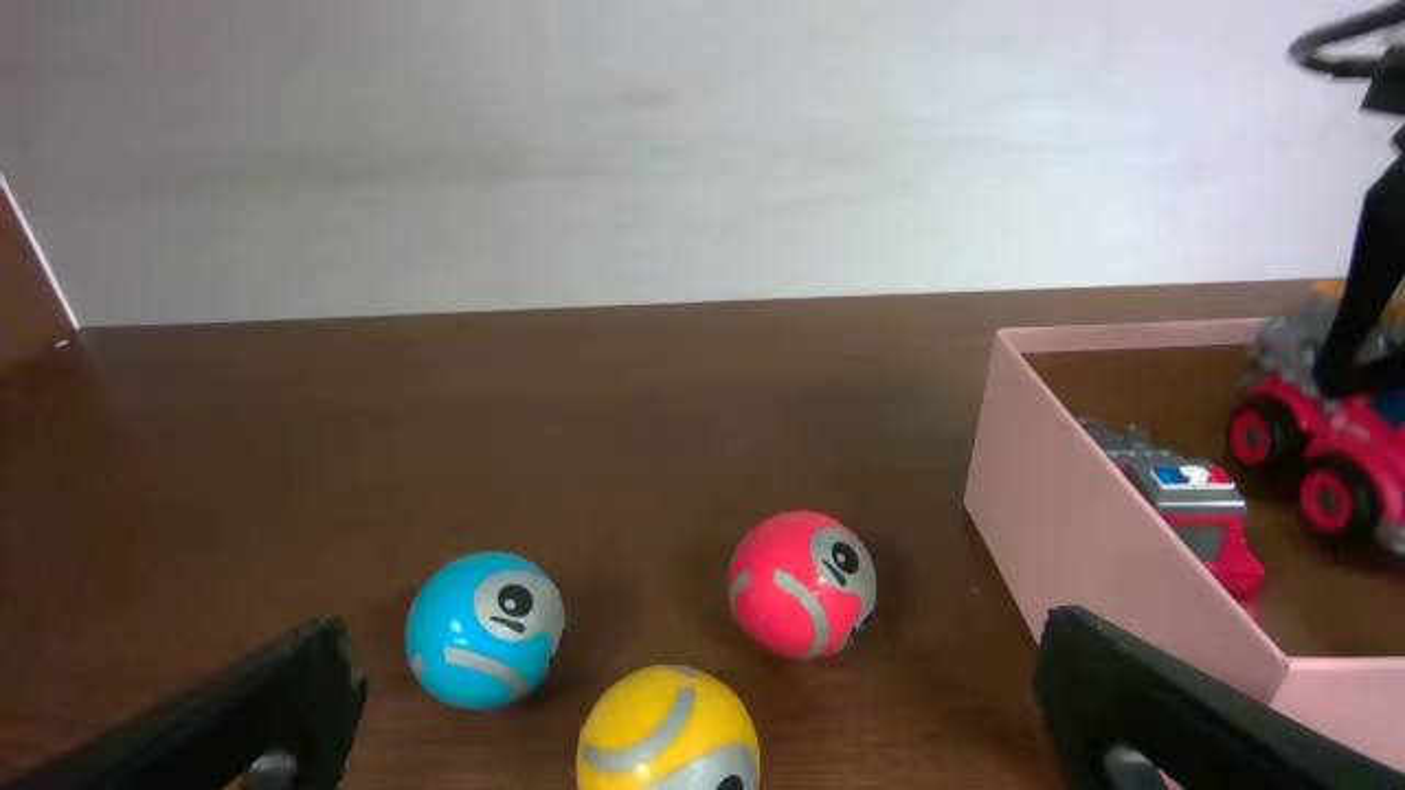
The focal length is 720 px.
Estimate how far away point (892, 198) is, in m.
0.58
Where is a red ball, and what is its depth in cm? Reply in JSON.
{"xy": [802, 580], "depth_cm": 26.8}
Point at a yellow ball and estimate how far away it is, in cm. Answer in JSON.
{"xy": [666, 734], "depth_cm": 20.9}
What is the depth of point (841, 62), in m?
0.53
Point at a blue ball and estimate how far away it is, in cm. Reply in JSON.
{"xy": [486, 626], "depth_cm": 25.1}
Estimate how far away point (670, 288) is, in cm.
61.8
